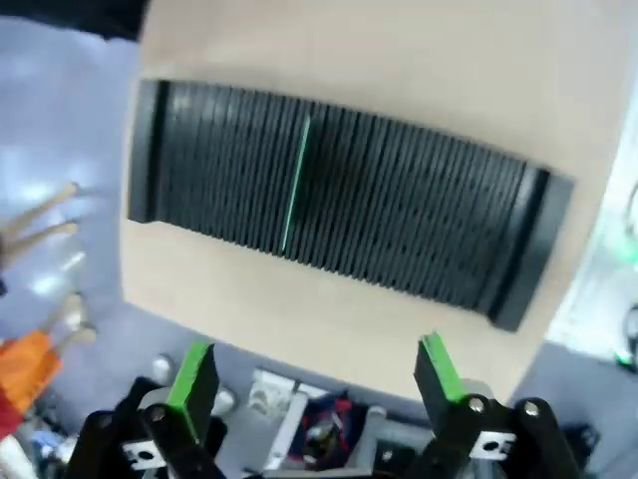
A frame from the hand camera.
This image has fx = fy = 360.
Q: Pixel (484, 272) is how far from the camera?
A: 357mm.
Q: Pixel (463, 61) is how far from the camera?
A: 321mm.
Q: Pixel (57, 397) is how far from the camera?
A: 2362mm.
